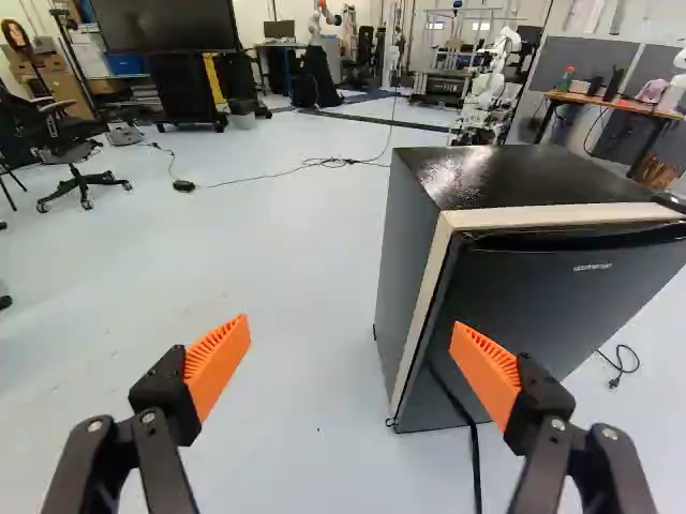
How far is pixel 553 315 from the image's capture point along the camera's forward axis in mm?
484

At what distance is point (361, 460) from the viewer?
0.792m

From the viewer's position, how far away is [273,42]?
5.194 m

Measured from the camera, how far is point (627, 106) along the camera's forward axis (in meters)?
2.053

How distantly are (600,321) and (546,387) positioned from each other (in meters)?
0.592

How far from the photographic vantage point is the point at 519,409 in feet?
0.364

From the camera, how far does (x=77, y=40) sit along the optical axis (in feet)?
9.531

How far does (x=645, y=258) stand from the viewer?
0.407m

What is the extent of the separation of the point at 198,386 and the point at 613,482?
0.541 ft

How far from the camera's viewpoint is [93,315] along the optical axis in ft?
3.892

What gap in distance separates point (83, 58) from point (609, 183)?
5.488 m

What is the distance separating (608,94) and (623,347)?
2.354 meters

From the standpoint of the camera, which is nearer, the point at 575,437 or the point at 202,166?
the point at 575,437

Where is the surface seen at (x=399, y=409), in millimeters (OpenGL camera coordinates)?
(139, -427, -771)

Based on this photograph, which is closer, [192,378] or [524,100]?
[192,378]

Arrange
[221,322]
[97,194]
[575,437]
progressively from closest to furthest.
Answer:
[575,437] → [221,322] → [97,194]

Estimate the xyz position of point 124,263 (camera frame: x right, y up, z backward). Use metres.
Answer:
(-1.340, 0.026, -1.484)

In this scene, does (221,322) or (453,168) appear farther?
(221,322)

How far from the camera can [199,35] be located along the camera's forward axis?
2.744 meters

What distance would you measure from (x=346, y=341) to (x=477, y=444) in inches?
23.09

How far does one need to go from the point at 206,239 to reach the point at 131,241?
1.591 ft

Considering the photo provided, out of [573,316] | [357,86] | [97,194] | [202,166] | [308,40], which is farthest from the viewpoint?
[357,86]

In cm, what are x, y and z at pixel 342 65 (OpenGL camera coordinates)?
(-31.1, 593.4, -739.7)
